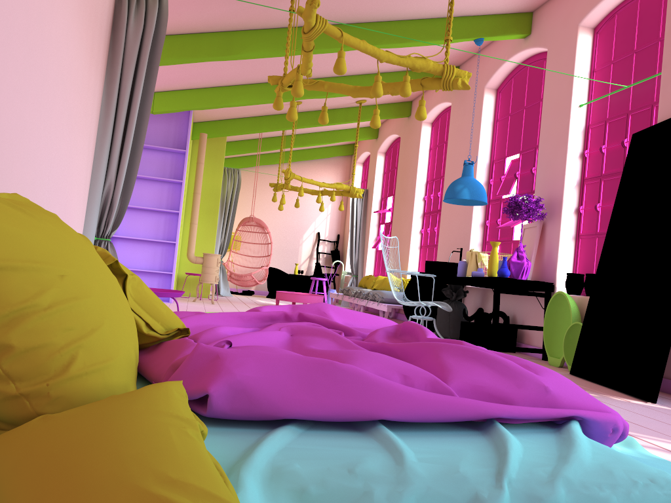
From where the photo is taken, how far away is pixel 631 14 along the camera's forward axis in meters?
5.74

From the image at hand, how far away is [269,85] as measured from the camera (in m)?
8.39

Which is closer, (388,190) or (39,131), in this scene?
(39,131)

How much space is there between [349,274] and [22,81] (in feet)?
38.6

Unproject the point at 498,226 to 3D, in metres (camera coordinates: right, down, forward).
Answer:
(2.07, -0.40, 7.34)

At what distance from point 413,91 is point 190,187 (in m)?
6.88

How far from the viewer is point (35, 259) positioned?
4.43 ft

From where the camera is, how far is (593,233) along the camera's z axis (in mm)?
5926

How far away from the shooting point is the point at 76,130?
11.8 feet

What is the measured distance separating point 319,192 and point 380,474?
894 centimetres

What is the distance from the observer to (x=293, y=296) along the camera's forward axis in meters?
10.2

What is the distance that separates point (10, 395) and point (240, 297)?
11344mm

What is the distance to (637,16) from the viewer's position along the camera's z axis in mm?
5646

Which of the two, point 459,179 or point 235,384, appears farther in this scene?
point 459,179

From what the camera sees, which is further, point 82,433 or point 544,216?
point 544,216

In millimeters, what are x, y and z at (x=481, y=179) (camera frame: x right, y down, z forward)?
(2051, -1113, 8174)

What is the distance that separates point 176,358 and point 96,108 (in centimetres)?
293

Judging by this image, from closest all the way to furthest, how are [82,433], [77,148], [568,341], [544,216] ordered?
[82,433] → [77,148] → [568,341] → [544,216]

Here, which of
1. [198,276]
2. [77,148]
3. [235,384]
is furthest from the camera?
[198,276]

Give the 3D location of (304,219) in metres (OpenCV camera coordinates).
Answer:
(-0.80, -0.98, 14.85)

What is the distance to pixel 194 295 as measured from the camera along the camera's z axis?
11.0 m

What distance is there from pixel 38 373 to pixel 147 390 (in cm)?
25

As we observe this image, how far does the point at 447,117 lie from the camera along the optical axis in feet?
32.5
